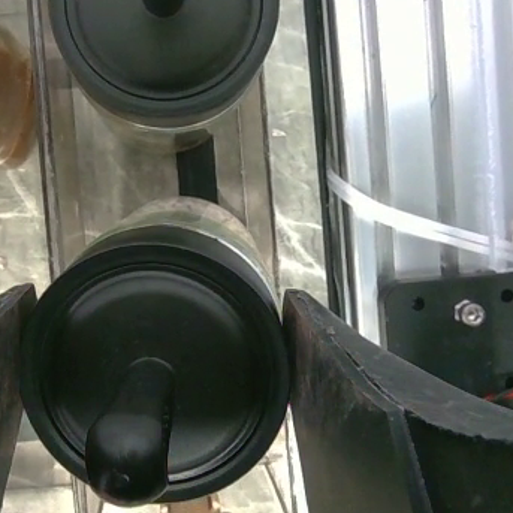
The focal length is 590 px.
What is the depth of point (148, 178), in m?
0.268
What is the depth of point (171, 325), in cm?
12.6
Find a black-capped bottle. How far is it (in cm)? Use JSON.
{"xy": [153, 377], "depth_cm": 11.8}
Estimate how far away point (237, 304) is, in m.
0.126
